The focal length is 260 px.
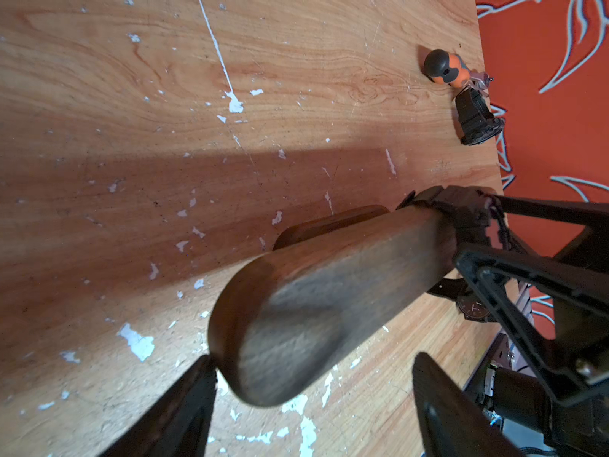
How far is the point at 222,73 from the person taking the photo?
6.47 inches

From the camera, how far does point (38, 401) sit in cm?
11.1

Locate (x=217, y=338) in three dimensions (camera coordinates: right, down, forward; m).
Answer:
(-0.027, 0.032, 0.081)

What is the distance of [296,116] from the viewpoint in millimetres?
199

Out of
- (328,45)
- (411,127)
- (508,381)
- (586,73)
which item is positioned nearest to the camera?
(328,45)

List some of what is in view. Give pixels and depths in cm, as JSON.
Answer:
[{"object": "stand", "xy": [337, 284], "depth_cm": 9.8}]

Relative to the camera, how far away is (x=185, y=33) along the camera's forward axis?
0.152 metres

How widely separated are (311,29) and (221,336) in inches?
9.20

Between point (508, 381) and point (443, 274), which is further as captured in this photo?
point (508, 381)

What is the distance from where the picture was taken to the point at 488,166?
0.462 m

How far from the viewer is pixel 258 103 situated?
179mm

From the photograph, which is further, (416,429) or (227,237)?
(416,429)

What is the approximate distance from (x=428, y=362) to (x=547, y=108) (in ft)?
2.175

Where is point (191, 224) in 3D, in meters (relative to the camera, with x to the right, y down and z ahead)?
(-0.065, -0.002, 0.150)

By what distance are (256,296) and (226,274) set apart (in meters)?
0.088

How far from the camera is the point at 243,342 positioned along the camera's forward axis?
0.076 metres

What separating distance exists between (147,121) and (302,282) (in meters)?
0.121

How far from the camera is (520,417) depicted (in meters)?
0.350
